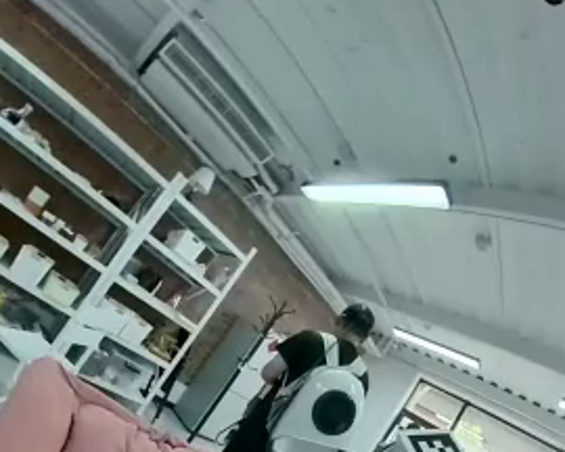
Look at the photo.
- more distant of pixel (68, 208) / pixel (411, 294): pixel (411, 294)
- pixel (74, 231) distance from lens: 2.88 m
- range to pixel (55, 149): 2.79 m
